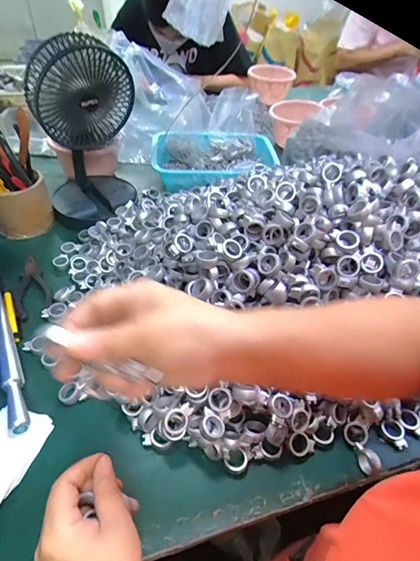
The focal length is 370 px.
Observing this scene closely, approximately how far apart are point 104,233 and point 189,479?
1.365ft

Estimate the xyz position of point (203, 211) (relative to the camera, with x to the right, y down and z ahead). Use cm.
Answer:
(-0.8, -9.0, 47.7)

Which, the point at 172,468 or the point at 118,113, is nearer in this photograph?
the point at 172,468

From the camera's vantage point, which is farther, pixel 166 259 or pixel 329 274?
pixel 166 259

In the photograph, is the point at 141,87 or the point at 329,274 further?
the point at 141,87

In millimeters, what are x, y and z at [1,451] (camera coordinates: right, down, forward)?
(-216, 176, 378)

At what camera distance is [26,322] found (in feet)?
1.669

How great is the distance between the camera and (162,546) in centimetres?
33.6

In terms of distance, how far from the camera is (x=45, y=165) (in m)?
0.883

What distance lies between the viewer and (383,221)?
0.418 meters

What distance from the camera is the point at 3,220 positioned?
0.623 metres

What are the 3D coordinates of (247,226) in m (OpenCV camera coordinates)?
(0.046, -0.065, 0.444)

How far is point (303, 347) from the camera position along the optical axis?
25.4 centimetres

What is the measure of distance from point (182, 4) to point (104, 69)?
18.7 centimetres

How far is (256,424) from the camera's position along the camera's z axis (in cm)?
40.9

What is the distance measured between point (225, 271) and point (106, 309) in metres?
0.208

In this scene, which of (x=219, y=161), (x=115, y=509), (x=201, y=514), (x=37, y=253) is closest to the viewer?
(x=115, y=509)

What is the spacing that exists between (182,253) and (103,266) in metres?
0.185

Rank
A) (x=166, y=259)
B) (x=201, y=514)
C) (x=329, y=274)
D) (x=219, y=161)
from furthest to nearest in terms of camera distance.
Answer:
(x=219, y=161)
(x=166, y=259)
(x=329, y=274)
(x=201, y=514)

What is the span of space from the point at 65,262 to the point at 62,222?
0.115m

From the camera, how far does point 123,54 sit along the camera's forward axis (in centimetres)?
93.8

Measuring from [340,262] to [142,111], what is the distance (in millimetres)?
827

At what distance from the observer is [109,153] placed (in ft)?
2.430
